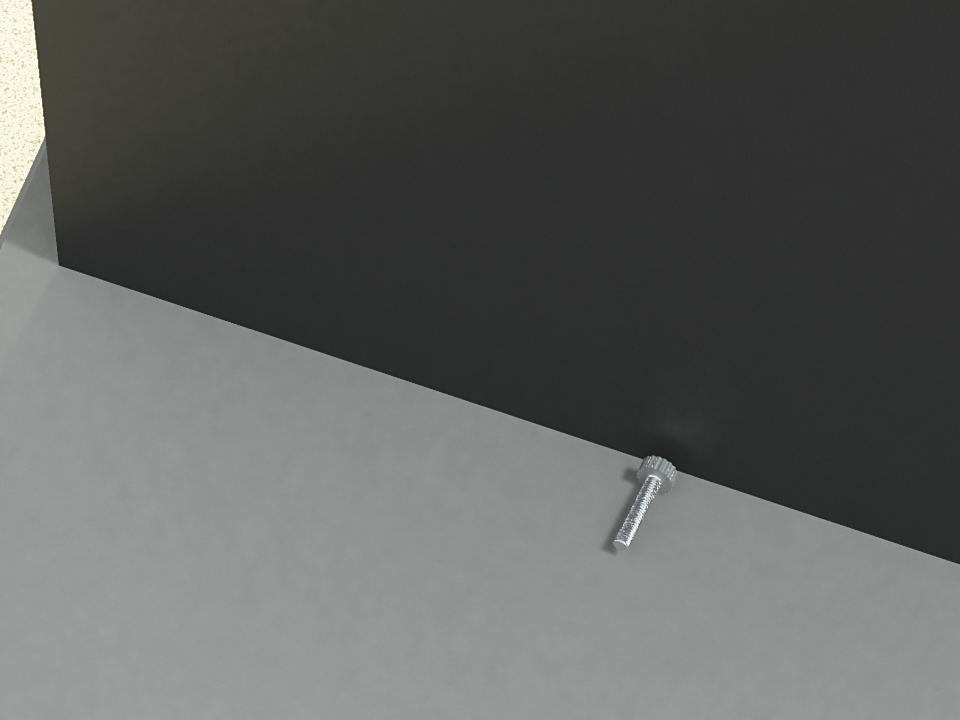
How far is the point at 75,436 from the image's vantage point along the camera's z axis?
0.741 meters

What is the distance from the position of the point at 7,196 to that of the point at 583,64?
940 millimetres

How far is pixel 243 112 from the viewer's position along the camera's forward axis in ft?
2.321

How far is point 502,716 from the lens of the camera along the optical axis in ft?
2.315

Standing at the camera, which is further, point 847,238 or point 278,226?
point 278,226

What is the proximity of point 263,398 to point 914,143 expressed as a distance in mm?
156

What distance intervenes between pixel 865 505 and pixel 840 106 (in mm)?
104

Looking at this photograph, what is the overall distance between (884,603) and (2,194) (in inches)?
35.60

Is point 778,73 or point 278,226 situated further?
point 278,226

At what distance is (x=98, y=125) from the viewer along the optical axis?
0.727 meters

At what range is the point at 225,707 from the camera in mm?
706

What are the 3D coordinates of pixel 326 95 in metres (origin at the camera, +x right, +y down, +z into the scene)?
(-0.027, -0.046, 0.695)

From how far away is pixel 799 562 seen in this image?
72.7 cm

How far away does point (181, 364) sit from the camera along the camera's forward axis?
0.752m

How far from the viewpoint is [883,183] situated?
656 mm

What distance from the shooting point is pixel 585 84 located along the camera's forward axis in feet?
2.185

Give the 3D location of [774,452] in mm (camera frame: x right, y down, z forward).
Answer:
(53, 17, 723)

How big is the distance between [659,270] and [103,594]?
117 mm

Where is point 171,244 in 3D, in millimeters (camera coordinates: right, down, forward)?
(-58, -22, 746)

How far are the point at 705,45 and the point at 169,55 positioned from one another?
107 mm

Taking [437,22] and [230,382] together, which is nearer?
[437,22]
